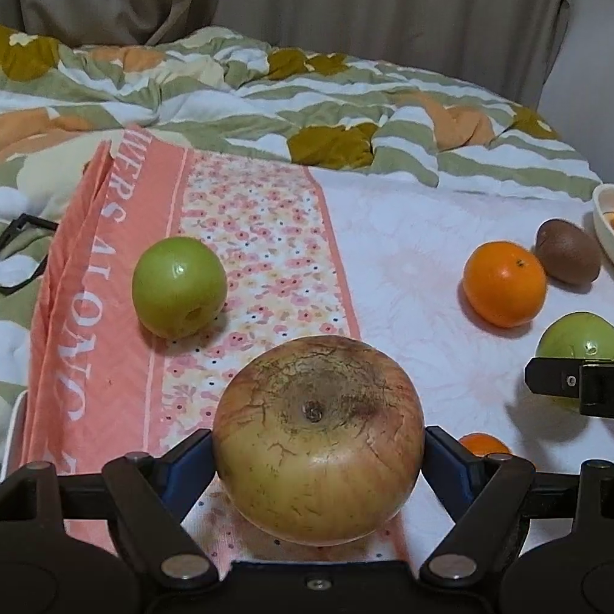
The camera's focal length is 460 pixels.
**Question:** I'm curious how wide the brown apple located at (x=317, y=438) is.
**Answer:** Looks like 64 millimetres.

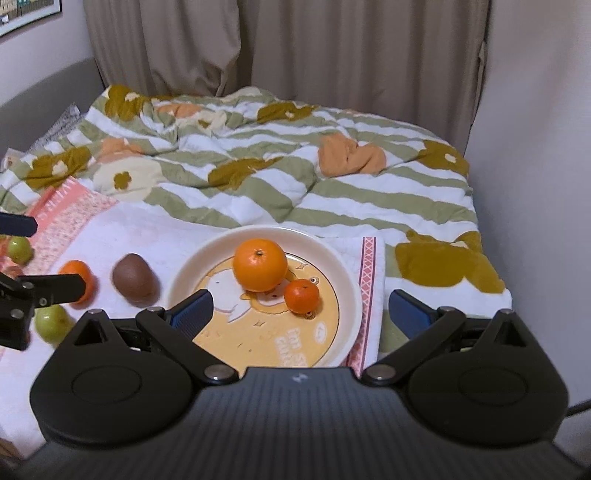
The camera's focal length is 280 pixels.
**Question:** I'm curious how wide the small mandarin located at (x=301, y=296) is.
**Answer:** Looks like 38 millimetres.

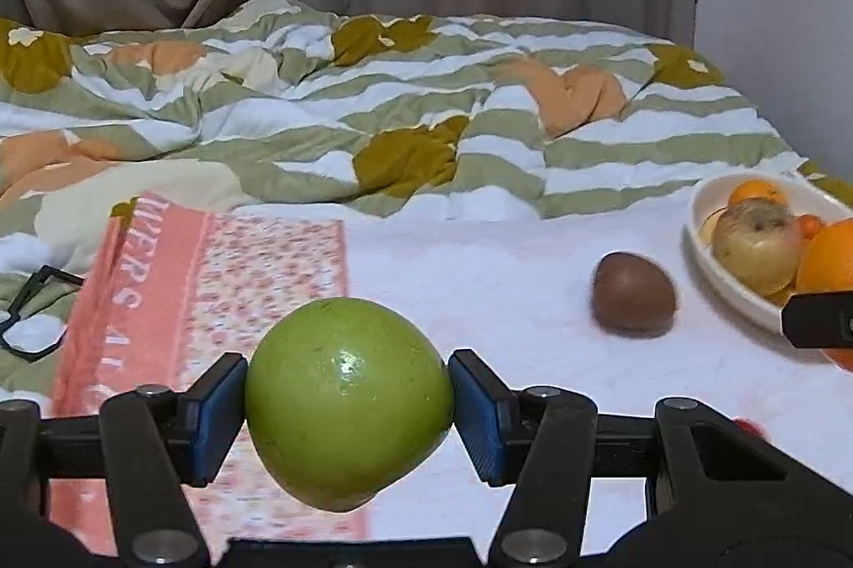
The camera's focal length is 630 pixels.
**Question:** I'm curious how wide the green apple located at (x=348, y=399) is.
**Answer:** Looks like 46 millimetres.

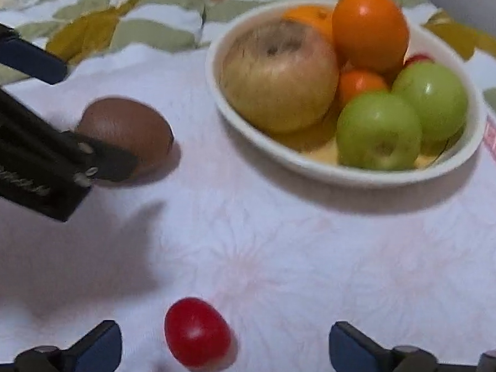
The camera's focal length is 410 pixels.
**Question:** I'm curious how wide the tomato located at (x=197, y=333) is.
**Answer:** Looks like 29 millimetres.

